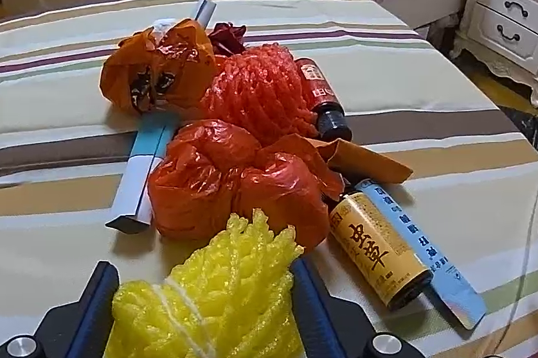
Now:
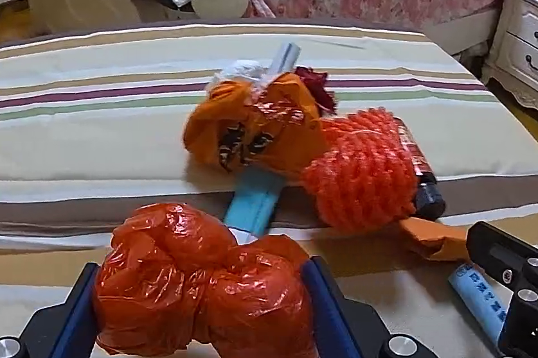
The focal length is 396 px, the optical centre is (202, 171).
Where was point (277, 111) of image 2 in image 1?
[176, 52]
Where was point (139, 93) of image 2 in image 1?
[76, 59]
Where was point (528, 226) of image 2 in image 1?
[452, 156]
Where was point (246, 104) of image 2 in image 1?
[149, 49]
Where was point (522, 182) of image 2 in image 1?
[449, 117]
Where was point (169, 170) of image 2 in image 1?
[94, 117]
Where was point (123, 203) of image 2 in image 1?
[51, 146]
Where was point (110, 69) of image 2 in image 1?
[54, 41]
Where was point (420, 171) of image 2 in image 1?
[323, 100]
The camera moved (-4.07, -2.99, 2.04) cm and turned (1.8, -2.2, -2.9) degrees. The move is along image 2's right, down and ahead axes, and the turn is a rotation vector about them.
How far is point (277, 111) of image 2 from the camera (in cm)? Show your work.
In image 1: (176, 52)
Lens distortion: small
With the camera's turn undone = (176, 52) rotated by (-1.8, 2.2, 2.9) degrees = (197, 65)
Disparity in x = 197 − 277 = -80 px
Pixels from centre = 197 − 202 = -5 px
Depth = (focal length × move right − pixels from centre × move ahead) / disparity = (396 × (-4.07) − (-5) × 2.04) / (-80) = (-1611.72 − (-10.2)) / (-80) = -1601.52 / (-80) = 20.0 cm
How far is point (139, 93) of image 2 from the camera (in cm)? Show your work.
In image 1: (76, 59)
Lens distortion: too large to triangulate
Depth ≈ 29.8 cm
